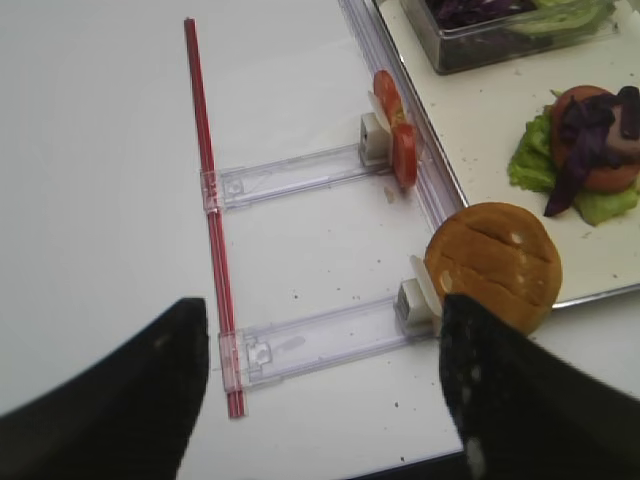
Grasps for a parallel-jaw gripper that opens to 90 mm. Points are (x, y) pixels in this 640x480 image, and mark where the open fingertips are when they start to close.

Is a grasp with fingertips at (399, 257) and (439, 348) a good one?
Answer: Yes

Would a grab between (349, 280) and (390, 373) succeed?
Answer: No

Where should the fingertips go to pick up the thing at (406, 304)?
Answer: [[384, 308], [446, 294]]

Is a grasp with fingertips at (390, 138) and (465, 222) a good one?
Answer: No

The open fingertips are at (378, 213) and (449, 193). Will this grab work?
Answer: No

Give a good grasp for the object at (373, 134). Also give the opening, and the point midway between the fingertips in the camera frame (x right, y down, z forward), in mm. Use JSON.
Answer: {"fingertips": [[353, 146], [418, 128]], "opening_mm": 52, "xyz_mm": [50, -60, 374]}

